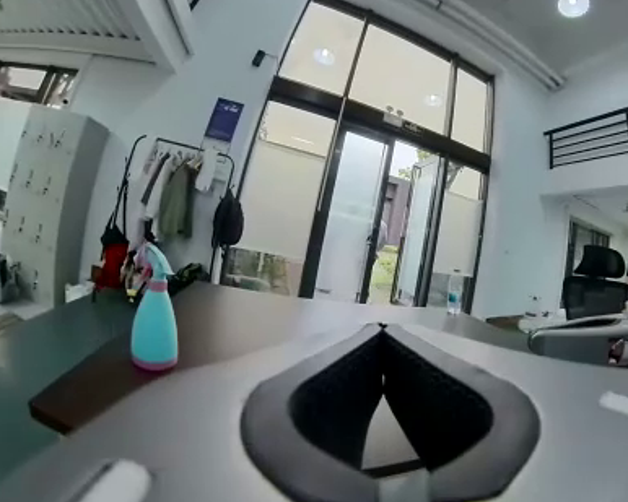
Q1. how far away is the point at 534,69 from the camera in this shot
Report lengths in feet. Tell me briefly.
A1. Looks like 8.0 feet.

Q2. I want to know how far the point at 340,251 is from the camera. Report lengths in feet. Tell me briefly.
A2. Roughly 9.7 feet from the viewpoint.

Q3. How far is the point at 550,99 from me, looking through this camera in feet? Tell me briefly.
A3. 8.8 feet.

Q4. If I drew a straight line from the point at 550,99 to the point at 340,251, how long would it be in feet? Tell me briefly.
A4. 16.3 feet or so.

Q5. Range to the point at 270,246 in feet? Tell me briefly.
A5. I'd say 9.4 feet.

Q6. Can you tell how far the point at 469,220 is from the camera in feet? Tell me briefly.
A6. Depth: 10.3 feet.

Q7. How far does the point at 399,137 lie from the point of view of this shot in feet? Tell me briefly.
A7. It's 9.3 feet away.

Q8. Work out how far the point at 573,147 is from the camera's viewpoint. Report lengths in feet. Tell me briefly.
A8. Roughly 7.8 feet from the viewpoint.

